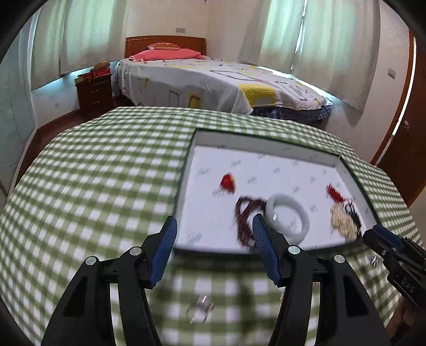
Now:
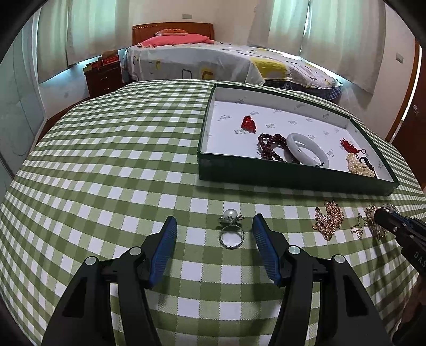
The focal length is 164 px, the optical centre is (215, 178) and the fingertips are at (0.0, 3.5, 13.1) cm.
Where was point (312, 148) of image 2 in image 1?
[294, 207]
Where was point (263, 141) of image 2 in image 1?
[240, 208]
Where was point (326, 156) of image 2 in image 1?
[307, 216]
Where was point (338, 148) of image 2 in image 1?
[323, 197]
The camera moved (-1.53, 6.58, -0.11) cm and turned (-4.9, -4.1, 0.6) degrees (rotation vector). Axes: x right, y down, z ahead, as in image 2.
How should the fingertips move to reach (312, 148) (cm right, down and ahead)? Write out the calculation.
In image 1: (294, 207)
Lens distortion: too large to triangulate
Estimated depth ~ 20.5 cm
Right of the camera ~ 14.2 cm
Down from the camera ~ -4.3 cm
From the fingertips = (right, down, depth) - fingertips = (14.2, -4.3, 20.5) - (0.0, 3.5, 13.1) = (14.2, -7.8, 7.4) cm
Would closing now pinch that exact spot? no
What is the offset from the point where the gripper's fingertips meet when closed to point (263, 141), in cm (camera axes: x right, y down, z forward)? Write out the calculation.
In image 1: (240, 208)
Lens distortion: small
With the camera's turn undone = (240, 208) rotated by (4.9, 4.1, -0.6) degrees = (252, 194)
Disparity in y = 194 - 141 = 53 px
Pixels from centre = 194 - 178 = 16 px
Depth = (focal length * move down - pixels from centre * move ahead) / disparity = (164 * 6.58 - 16 * (-0.11)) / 53 = (1079.12 - (-1.76)) / 53 = 1080.88 / 53 = 20.4 cm
Right of the camera ~ 6.3 cm
Down from the camera ~ -4.8 cm
From the fingertips = (right, down, depth) - fingertips = (6.3, -4.8, 20.4) - (0.0, 3.5, 13.1) = (6.3, -8.3, 7.3) cm
Would closing now pinch that exact spot? no
